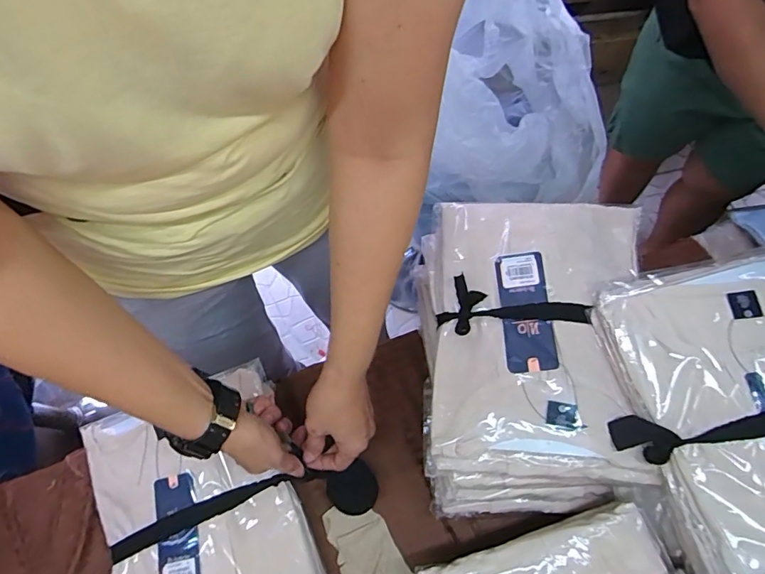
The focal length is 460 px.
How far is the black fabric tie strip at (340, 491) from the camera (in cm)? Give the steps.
Endpoints: (113, 545), (378, 491)
Actual span ≈ 30.5 cm
Span in the image = √((378 - 113)² + (545 - 491)²) = 270 px
Depth = focal length · actual span / span in the image = 460 · 30.5 / 270 = 52.0 cm
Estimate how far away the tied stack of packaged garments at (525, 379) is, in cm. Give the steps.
Endpoints: (545, 203), (545, 513)
Actual span ≈ 33.0 cm
Span in the image = 513 - 203 = 310 px
Depth = focal length · actual span / span in the image = 460 · 33.0 / 310 = 49.0 cm
